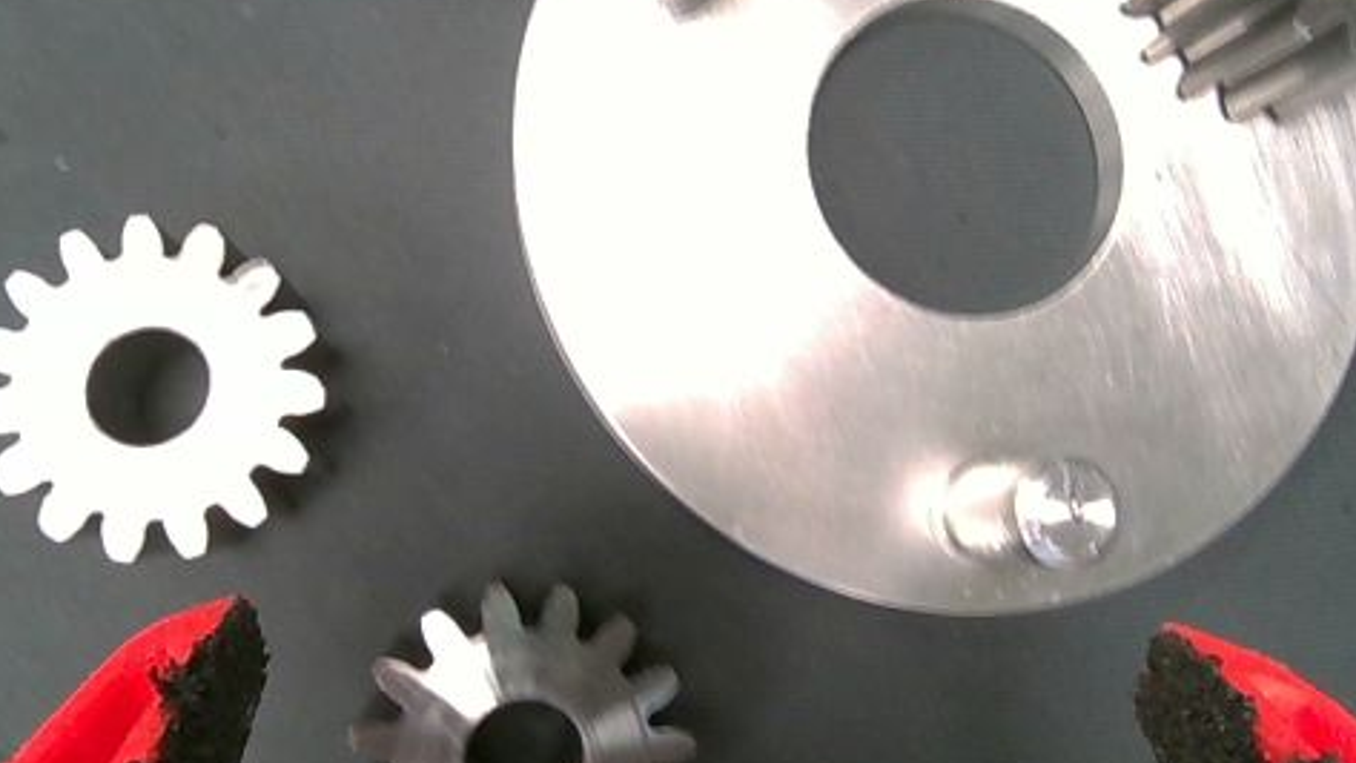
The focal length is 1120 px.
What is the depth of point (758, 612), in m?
0.16
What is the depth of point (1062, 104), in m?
0.18
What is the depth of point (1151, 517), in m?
0.17
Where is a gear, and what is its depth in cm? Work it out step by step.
Position in the image: (144, 291)
Edges: (146, 219), (146, 526)
Apparent size = 526 - 219 = 307 px
Real size ~ 3.7 cm
Depth = focal length * real size / apparent size = 1120 * 3.7 / 307 = 13.5 cm
